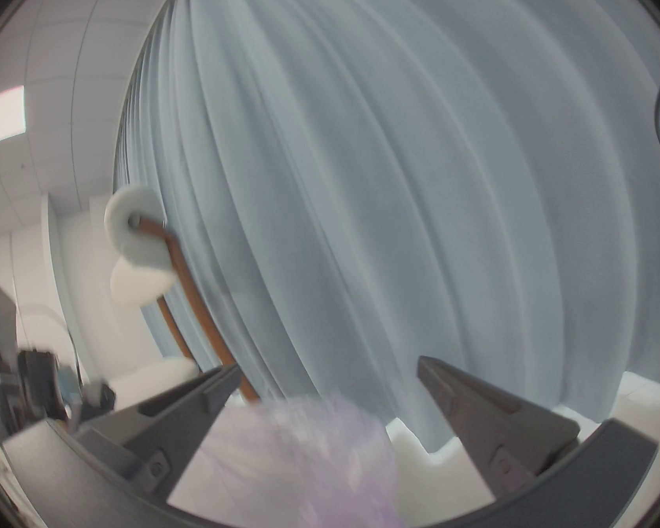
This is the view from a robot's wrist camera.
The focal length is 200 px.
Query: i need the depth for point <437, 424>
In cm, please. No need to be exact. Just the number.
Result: 33
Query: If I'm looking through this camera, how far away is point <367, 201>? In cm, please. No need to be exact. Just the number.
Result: 29
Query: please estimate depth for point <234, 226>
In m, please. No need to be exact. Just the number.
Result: 0.47
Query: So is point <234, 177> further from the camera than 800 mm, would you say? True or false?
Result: False
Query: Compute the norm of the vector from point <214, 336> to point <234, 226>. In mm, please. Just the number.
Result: 263
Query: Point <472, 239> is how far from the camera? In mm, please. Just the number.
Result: 240
